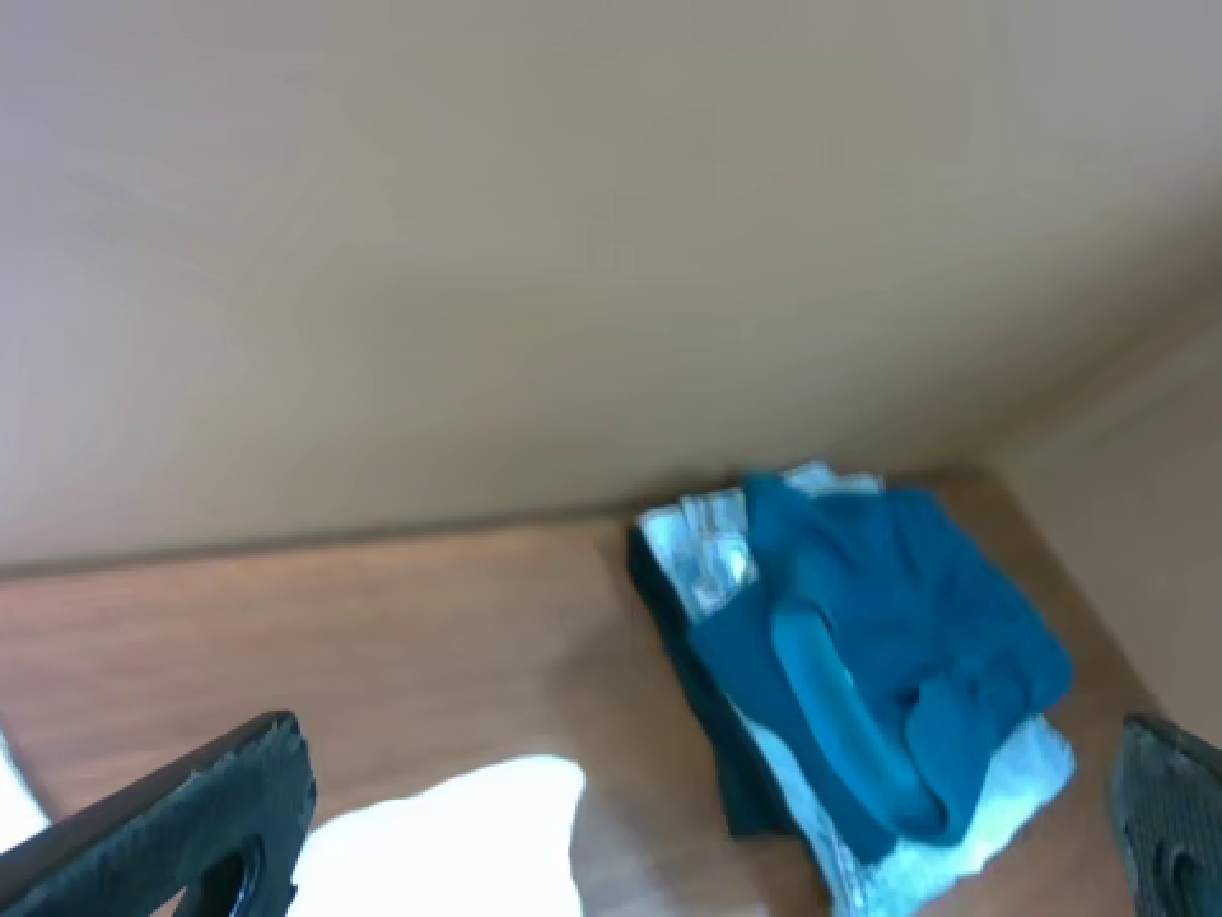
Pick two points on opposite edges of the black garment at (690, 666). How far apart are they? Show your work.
True span ≈ 21.1 cm
Edges: (631, 531), (764, 834)
Span in the image = sqrt((764 - 631)^2 + (834 - 531)^2) = 331 px
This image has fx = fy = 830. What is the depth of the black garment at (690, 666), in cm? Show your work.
Depth = focal length * true span / span in the image = 830 * 21.1 / 331 = 52.9 cm
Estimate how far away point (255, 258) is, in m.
0.279
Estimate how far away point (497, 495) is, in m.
0.494
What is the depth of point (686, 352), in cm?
44.2
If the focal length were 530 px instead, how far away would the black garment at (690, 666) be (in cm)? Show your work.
Depth = focal length * true span / span in the image = 530 * 21.1 / 331 = 33.8 cm
